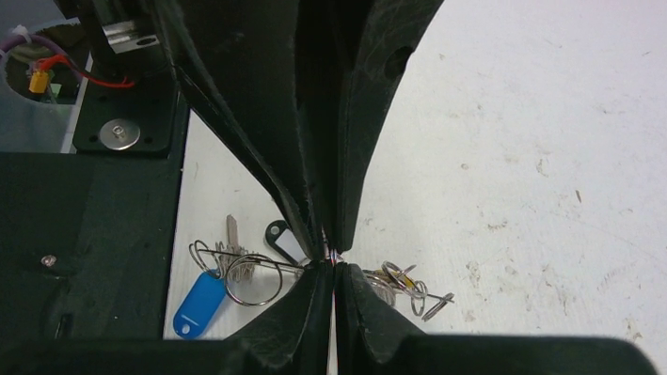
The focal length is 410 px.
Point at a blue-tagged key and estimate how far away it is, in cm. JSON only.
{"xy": [198, 307], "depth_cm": 26.9}
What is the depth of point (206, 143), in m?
0.335
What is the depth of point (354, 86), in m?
0.093
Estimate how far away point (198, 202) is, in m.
0.311
